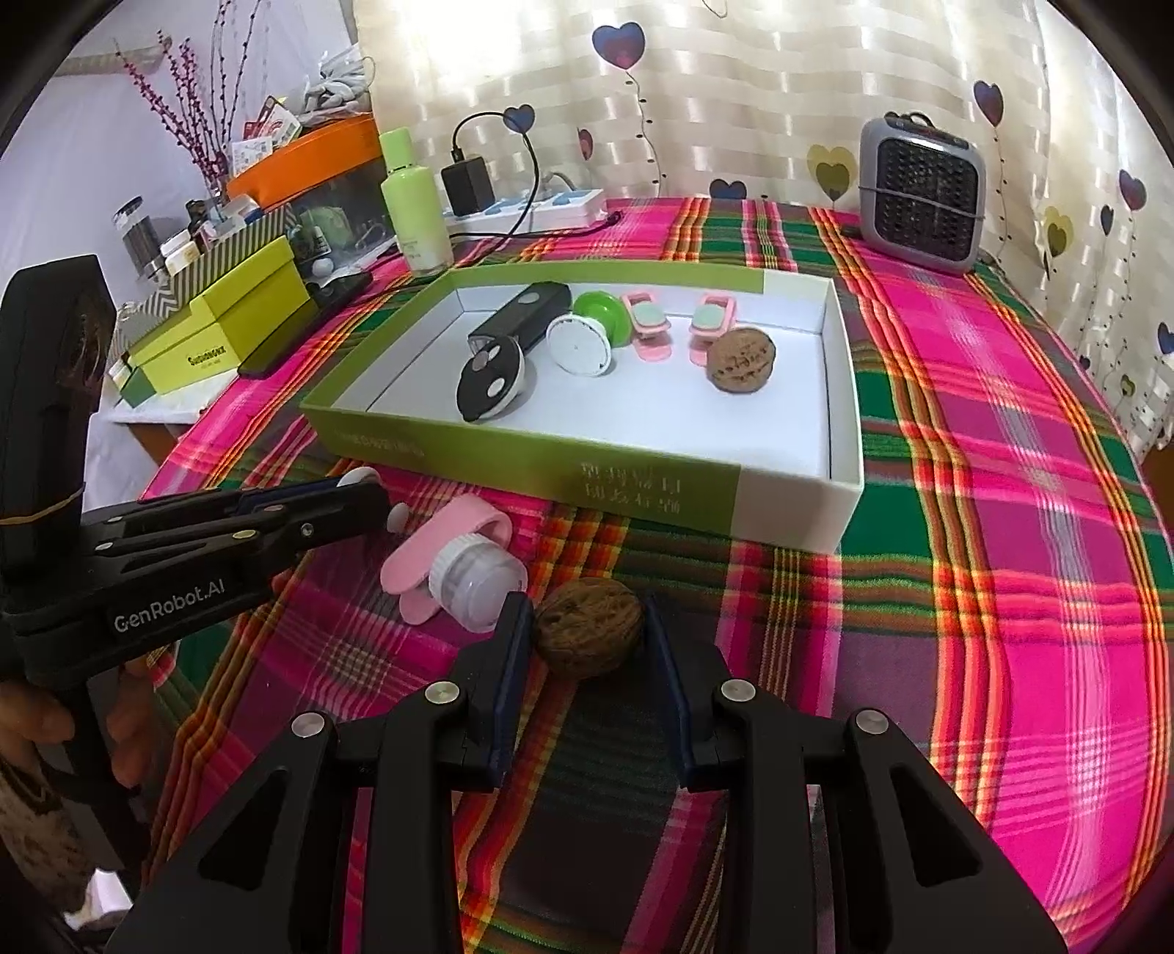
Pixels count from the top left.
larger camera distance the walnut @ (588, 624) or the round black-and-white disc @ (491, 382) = The round black-and-white disc.
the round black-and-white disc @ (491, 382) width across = 1.6 inches.
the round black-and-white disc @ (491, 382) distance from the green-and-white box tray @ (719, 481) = 4.6 inches.
